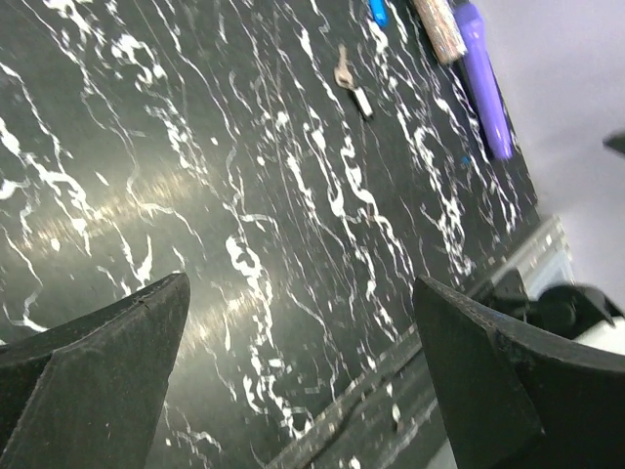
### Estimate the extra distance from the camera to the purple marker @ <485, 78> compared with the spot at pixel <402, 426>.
12.4 centimeters.

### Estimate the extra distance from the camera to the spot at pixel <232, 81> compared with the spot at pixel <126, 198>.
6.4 centimeters.

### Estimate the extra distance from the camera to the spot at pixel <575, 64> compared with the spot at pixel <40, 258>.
31.9 centimeters.

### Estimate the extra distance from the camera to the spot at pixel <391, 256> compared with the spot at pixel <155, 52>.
13.5 centimeters.

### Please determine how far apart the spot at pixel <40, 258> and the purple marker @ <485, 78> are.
60.9 centimeters.

